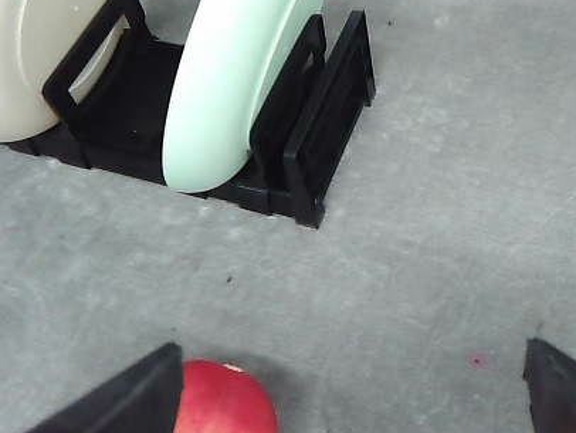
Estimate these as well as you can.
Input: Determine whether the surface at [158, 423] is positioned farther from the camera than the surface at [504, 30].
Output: No.
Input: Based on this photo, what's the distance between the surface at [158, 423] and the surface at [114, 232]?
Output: About 35.1 cm.
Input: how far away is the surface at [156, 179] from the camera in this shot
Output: About 46.0 cm.
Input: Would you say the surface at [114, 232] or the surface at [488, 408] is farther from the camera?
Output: The surface at [114, 232].
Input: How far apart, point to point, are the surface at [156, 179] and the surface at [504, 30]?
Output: About 28.3 cm.
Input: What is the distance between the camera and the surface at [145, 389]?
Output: About 10.7 cm.
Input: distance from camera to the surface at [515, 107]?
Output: About 44.0 cm.
